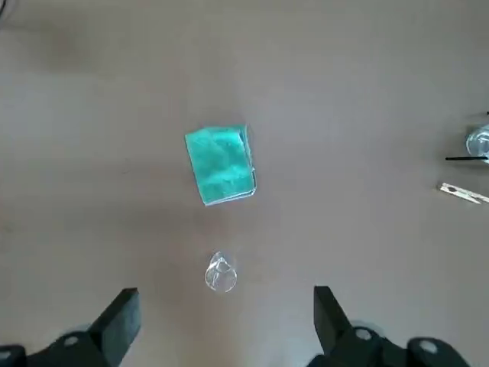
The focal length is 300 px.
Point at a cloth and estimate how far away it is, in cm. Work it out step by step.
Location: (221, 164)
Endpoints: (214, 126), (231, 199)
Span in the image = √((231 − 214)² + (199 − 126)²) = 75 px
True span ≈ 14.7 cm
Depth = focal length × true span ÷ span in the image = 300 × 14.7 ÷ 75 = 58.8 cm
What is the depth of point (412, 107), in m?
0.579
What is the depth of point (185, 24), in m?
0.554
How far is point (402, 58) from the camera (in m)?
0.565
